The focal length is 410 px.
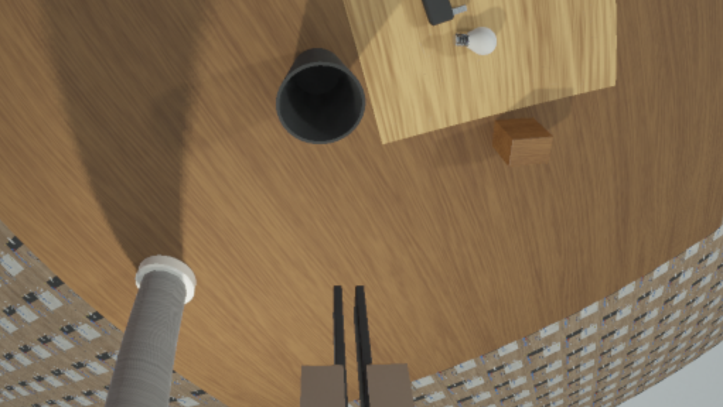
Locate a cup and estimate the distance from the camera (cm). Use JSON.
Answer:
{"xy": [320, 98], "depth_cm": 41.8}

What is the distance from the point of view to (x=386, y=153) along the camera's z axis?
0.482 metres

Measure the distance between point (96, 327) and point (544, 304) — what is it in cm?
201.4

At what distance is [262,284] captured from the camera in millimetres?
584

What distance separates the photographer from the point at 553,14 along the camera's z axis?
0.400 m

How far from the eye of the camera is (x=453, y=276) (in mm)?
624

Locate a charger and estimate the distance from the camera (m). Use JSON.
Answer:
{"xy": [440, 4], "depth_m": 0.372}

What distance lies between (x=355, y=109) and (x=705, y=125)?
604mm

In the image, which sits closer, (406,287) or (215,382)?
(406,287)

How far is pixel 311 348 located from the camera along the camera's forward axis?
2.269ft

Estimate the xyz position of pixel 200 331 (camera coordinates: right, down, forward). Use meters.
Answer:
(-0.269, 0.216, 0.635)

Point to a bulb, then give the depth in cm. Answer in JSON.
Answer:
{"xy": [477, 40], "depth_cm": 38.6}

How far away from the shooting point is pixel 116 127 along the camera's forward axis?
1.353 feet

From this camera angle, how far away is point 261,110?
1.411 ft

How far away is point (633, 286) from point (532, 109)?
225.3cm

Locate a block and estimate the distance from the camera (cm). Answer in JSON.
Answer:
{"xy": [521, 142], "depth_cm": 43.3}

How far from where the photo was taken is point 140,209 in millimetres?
481

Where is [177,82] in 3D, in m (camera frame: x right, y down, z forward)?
(-0.194, -0.129, 0.396)

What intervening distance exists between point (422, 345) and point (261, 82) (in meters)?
0.547

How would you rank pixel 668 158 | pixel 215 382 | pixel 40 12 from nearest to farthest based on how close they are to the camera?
pixel 40 12 < pixel 668 158 < pixel 215 382

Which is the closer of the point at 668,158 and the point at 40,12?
the point at 40,12
